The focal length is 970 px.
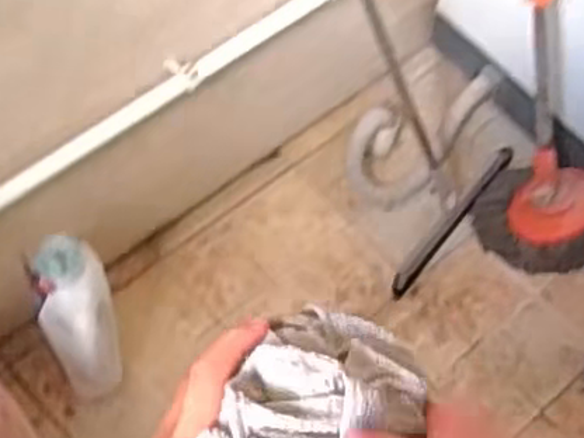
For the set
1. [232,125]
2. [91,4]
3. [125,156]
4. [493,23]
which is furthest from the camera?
[493,23]

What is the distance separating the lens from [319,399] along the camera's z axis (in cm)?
41.6

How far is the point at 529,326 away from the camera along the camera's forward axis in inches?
63.11

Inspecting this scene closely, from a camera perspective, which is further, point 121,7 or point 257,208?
point 257,208

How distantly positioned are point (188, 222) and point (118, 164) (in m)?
0.261

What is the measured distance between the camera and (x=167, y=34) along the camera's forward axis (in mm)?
1288

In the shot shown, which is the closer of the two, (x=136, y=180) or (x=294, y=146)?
(x=136, y=180)

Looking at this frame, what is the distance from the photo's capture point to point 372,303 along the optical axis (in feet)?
5.337

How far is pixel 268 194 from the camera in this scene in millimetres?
1651

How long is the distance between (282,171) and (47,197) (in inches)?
18.81

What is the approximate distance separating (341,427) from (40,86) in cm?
88.7

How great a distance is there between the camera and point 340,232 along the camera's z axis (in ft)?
5.427

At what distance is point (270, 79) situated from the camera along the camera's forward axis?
150.9cm

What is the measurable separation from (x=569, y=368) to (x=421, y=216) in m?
0.350

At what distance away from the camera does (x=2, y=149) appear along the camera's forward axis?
1.208 m

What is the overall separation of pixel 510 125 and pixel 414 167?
0.204m

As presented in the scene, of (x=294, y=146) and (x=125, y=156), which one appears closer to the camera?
(x=125, y=156)

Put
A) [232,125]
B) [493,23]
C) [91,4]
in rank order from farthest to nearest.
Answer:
[493,23] > [232,125] > [91,4]

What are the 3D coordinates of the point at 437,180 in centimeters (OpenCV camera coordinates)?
(24.7, -6.5, 166.2)

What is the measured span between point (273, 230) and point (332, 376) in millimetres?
1225

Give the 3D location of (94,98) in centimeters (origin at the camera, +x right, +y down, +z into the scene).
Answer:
(-25.7, -15.6, 127.5)

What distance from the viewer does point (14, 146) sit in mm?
1225

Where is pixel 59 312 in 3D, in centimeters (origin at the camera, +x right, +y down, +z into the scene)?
(-31.2, 12.5, 129.8)
